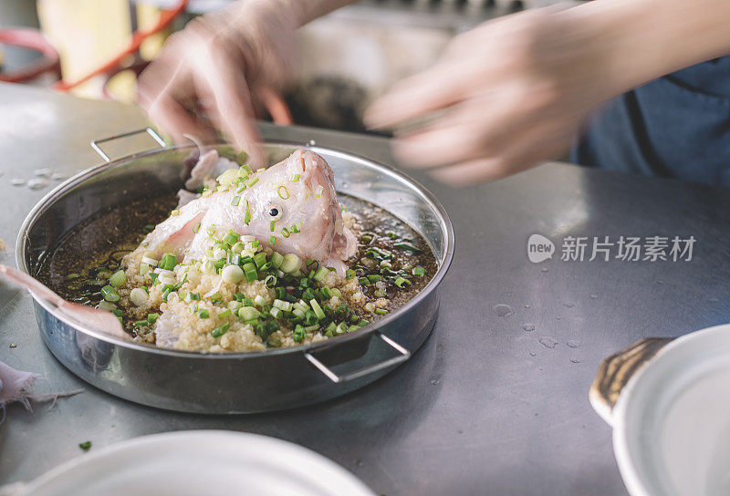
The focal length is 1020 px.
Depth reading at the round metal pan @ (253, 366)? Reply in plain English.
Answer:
The camera is 63.7 cm from the round metal pan @ (253, 366).
